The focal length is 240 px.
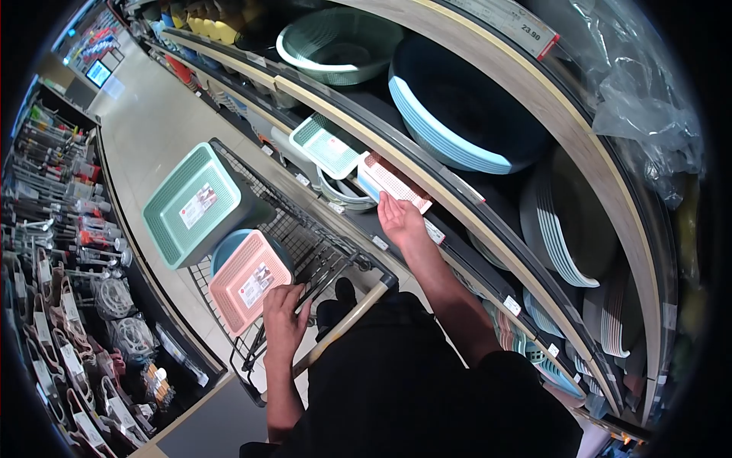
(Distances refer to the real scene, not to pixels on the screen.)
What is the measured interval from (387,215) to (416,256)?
0.418 feet

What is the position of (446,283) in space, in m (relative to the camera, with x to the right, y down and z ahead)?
(0.158, 0.090, 0.381)

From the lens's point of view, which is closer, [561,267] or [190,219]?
[561,267]

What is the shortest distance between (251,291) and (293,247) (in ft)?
1.247

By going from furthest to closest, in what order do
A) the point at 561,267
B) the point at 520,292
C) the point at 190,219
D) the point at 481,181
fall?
the point at 520,292 > the point at 190,219 > the point at 481,181 > the point at 561,267

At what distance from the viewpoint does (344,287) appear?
139.6cm

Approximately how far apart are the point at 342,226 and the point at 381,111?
3.318ft

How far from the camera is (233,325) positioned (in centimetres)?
58.8

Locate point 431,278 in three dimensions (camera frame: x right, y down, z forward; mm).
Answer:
(133, 83, 392)

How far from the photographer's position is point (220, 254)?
64.1cm

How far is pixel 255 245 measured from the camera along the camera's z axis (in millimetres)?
635

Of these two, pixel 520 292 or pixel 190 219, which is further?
pixel 520 292

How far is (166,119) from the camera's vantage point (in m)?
1.587

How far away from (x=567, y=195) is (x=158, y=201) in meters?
1.039

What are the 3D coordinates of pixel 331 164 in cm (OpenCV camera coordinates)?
(-8.3, -22.4, 76.0)

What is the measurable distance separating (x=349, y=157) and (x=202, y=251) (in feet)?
1.814

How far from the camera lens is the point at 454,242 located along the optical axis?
27.93 inches

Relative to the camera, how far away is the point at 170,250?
51.9 centimetres

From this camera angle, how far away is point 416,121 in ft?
0.985

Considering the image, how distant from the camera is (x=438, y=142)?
304 mm

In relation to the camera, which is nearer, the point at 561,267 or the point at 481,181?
the point at 561,267

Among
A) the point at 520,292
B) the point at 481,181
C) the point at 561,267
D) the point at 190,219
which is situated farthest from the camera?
the point at 520,292

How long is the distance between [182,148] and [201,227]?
162.1 cm
